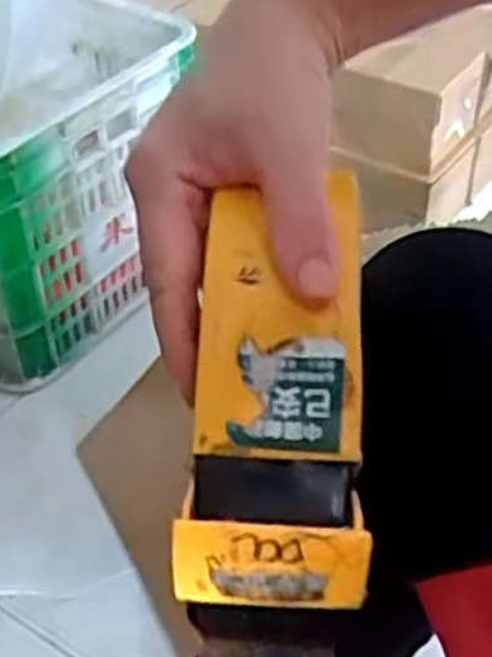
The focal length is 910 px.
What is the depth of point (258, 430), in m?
0.296
